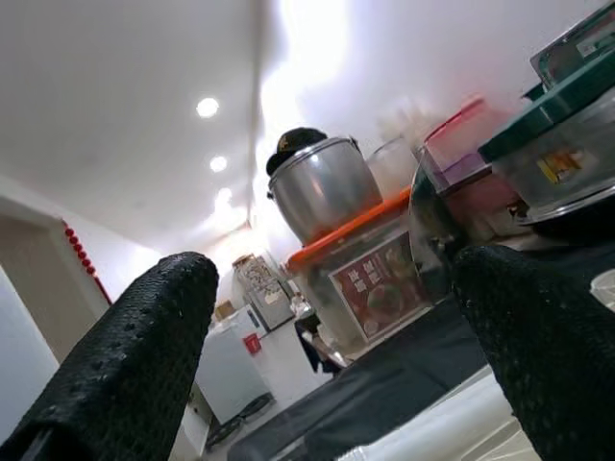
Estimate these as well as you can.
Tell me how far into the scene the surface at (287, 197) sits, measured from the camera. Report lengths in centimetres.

85.1

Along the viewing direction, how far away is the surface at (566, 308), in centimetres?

6.8

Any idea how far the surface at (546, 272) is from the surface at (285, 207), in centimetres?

79.9

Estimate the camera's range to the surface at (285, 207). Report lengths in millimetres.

865

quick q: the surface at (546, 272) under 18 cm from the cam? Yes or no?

yes

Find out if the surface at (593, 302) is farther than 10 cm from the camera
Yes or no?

no

